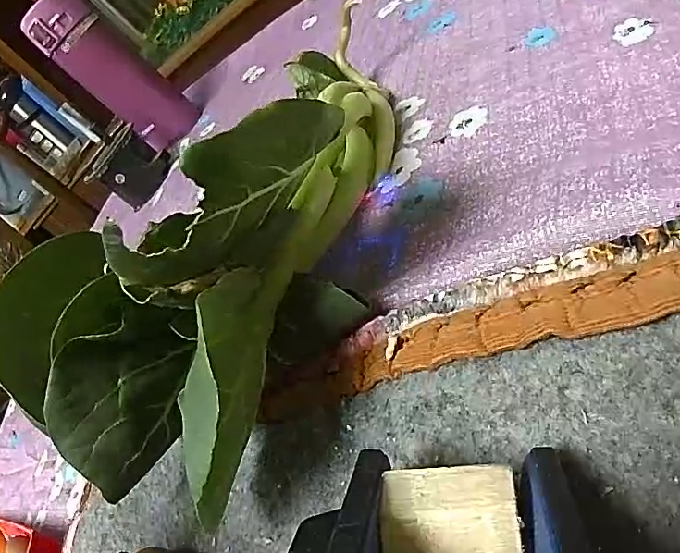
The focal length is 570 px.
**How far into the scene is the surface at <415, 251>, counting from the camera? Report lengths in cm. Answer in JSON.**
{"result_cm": 20.0}

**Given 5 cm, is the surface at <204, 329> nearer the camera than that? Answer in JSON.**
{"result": false}

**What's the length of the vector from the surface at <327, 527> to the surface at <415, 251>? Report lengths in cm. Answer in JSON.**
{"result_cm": 12.1}

